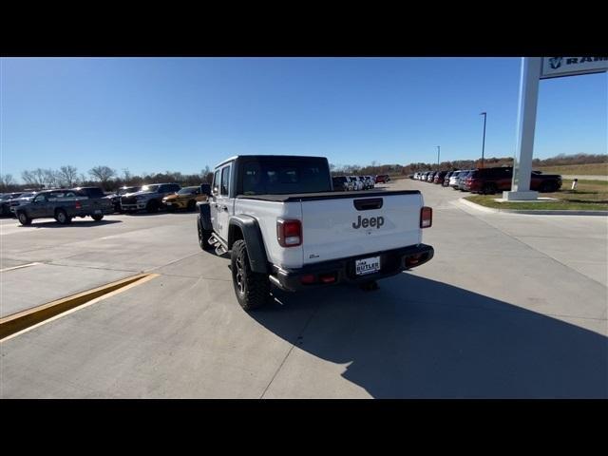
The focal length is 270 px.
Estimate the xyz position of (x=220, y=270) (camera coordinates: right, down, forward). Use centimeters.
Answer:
(-169, 86, 558)

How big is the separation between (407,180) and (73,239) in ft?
216

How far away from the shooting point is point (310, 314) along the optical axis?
11.9 ft

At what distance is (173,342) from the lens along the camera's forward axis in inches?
122

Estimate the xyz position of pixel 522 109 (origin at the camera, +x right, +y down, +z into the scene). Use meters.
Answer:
(11.26, -6.08, 14.13)

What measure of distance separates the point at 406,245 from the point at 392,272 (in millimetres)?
411

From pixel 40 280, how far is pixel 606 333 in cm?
871

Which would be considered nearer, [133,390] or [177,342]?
[133,390]

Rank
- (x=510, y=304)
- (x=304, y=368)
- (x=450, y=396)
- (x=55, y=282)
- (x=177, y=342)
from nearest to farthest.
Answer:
(x=450, y=396)
(x=304, y=368)
(x=177, y=342)
(x=510, y=304)
(x=55, y=282)

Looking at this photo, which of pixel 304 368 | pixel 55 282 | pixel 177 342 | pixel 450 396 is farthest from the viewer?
pixel 55 282

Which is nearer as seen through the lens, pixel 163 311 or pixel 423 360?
pixel 423 360

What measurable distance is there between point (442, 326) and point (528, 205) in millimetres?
12901

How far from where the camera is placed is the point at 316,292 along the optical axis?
14.4 feet

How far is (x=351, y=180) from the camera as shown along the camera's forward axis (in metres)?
31.6

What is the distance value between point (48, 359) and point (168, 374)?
4.71 ft

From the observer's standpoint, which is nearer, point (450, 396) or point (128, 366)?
point (450, 396)

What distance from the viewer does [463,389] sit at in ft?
7.20

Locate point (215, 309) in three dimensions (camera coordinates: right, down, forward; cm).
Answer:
(-125, 115, 388)

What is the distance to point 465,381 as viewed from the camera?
89.7 inches

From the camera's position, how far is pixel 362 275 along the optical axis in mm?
3072

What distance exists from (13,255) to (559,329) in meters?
12.1

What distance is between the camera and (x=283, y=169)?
4.60 meters

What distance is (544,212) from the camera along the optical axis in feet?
36.8
